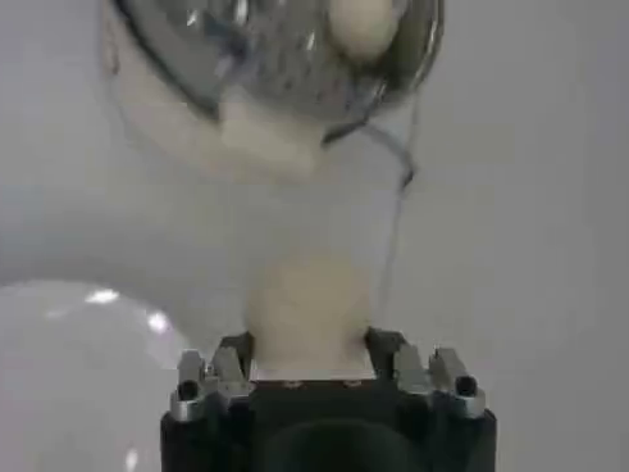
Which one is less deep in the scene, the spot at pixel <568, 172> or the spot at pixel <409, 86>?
The spot at pixel <409, 86>
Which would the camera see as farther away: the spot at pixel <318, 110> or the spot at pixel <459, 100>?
The spot at pixel <459, 100>
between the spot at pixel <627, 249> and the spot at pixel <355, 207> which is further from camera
The spot at pixel <627, 249>
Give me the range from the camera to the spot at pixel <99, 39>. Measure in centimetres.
44.0 centimeters
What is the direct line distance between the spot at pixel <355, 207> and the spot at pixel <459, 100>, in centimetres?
23.3 centimeters
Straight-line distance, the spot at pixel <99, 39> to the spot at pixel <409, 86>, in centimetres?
33.5 centimeters
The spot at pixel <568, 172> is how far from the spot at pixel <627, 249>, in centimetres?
17.6 centimeters
